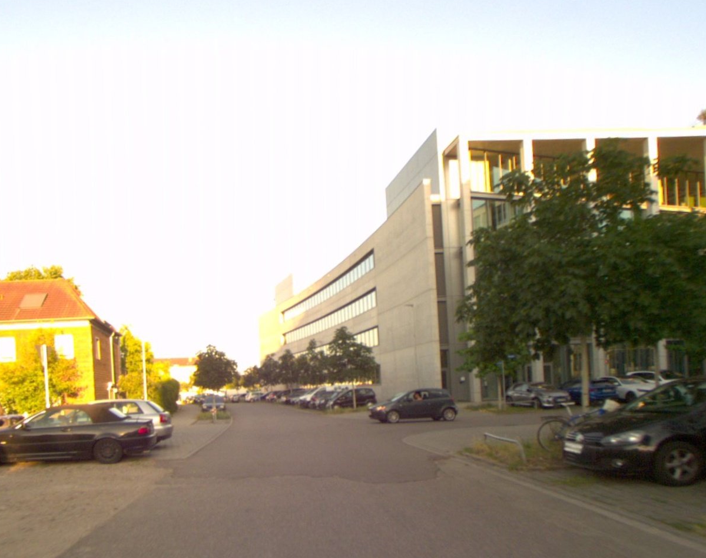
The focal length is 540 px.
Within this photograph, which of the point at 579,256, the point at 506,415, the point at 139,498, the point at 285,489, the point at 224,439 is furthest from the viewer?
the point at 506,415

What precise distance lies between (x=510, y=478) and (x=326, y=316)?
189 feet

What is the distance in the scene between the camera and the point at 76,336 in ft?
90.5

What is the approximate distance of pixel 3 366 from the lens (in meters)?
22.8

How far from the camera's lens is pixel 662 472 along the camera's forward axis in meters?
7.42

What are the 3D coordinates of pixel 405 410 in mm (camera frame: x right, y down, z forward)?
(2188, 5739, 23491)

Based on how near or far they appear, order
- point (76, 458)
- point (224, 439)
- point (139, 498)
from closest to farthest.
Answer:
point (139, 498) → point (76, 458) → point (224, 439)

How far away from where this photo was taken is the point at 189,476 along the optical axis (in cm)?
979

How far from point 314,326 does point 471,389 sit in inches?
1438

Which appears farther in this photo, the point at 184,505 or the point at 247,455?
the point at 247,455

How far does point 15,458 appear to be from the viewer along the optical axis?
33.2ft

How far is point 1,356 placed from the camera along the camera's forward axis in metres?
26.4

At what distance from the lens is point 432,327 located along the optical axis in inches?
1471

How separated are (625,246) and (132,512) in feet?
30.8

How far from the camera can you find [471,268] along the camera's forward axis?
10.7 m

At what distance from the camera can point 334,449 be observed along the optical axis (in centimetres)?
1433

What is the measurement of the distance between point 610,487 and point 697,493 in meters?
1.05

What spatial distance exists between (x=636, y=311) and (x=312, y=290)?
61420 millimetres

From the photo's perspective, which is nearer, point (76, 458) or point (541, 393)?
point (76, 458)

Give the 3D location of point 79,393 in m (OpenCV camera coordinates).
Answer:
(-15.12, 6.03, 26.96)

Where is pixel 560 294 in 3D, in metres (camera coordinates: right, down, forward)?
(3.40, 0.36, 10.01)

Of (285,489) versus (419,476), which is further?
(419,476)

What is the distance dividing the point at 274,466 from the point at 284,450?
3627 millimetres
